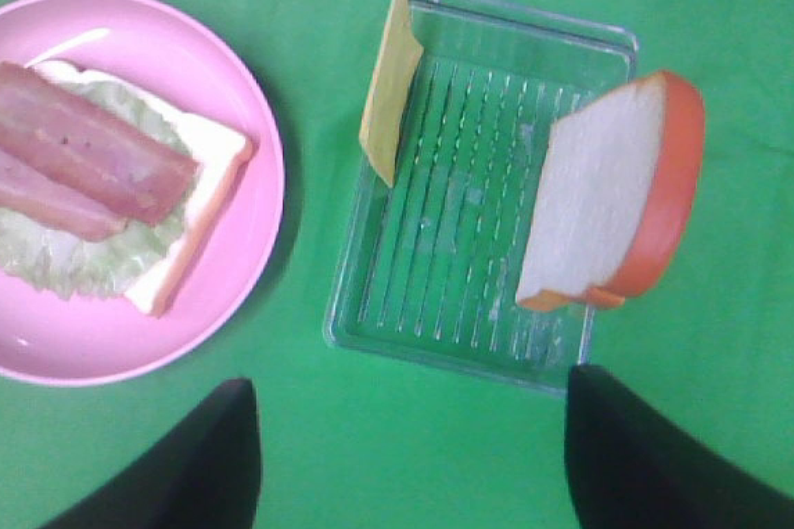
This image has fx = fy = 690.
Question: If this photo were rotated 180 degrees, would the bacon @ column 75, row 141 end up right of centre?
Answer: yes

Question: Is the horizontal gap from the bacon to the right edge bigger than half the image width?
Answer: yes

